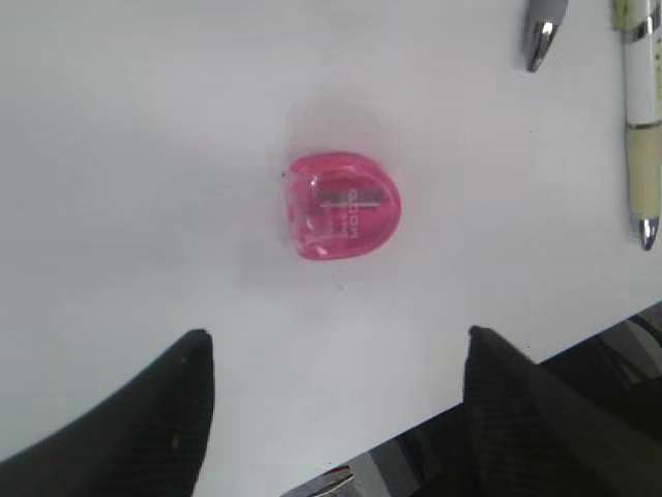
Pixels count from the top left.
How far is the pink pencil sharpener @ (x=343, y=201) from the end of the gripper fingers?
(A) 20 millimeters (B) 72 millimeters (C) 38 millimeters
B
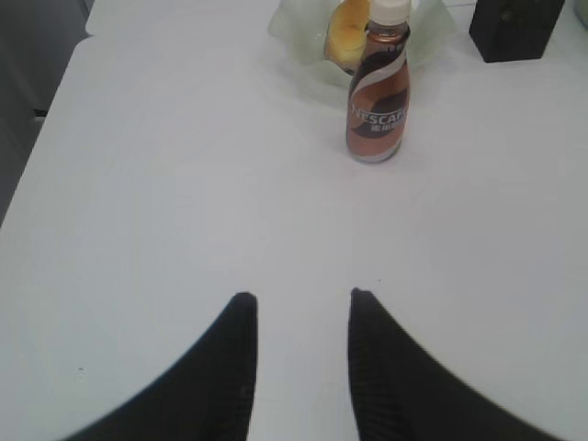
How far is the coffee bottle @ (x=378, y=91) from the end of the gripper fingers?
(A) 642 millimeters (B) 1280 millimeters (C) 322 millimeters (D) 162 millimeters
C
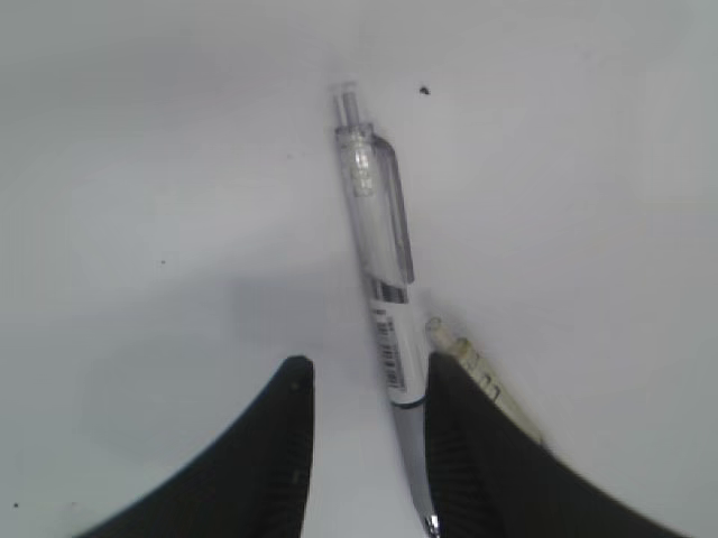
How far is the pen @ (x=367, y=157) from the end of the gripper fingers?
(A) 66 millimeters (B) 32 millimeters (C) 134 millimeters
A
